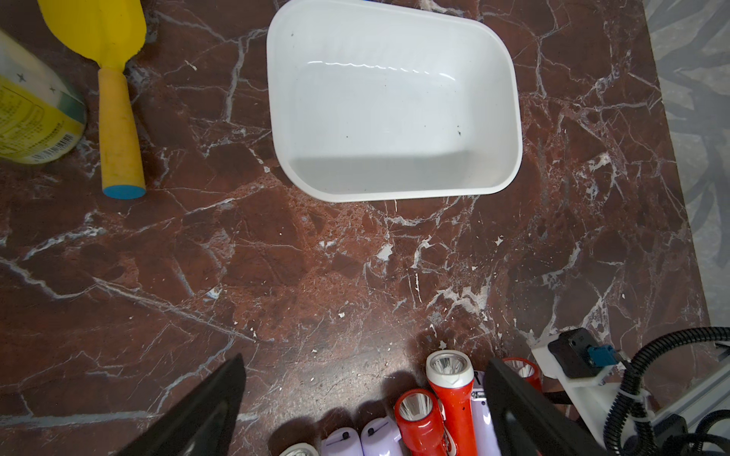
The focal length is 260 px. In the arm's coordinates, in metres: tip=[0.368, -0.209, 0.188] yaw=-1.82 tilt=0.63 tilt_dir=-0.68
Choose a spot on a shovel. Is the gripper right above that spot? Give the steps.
Shovel: at (118, 130)
Going straight down, the gripper lands at: (313, 296)
Gap right in the picture ≈ -0.157 m
Gap up in the picture ≈ 0.132 m
Picture right, in the arm's axes = (cos(yaw), sin(yaw)) = (cos(-1.82), sin(-1.82)) = (-0.247, -0.969)
Picture up, in the arm's axes = (-sin(yaw), cos(yaw)) = (0.969, -0.247)
Move = gap right · picture right + gap up · picture up = -0.157 · (-0.247, -0.969) + 0.132 · (0.969, -0.247) = (0.167, 0.120) m
Target = tip + move = (0.368, -0.209) + (0.167, 0.120) = (0.535, -0.089) m
Length of the move = √(0.167² + 0.120²) = 0.206 m
Lined up (within 0.02 m)? 0.206 ≥ 0.02, so no
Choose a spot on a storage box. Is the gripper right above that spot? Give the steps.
Storage box: at (394, 193)
Going straight down, the gripper lands at: (313, 296)
Gap right in the picture ≈ 0.061 m
Gap up in the picture ≈ 0.090 m
Picture right, in the arm's axes = (cos(yaw), sin(yaw)) = (cos(-1.82), sin(-1.82)) = (-0.247, -0.969)
Picture up, in the arm's axes = (-sin(yaw), cos(yaw)) = (0.969, -0.247)
Move = gap right · picture right + gap up · picture up = 0.061 · (-0.247, -0.969) + 0.090 · (0.969, -0.247) = (0.072, -0.081) m
Target = tip + move = (0.368, -0.209) + (0.072, -0.081) = (0.440, -0.290) m
Length of the move = √(0.072² + (-0.081)²) = 0.108 m
Lined up (within 0.02 m)? 0.108 ≥ 0.02, so no
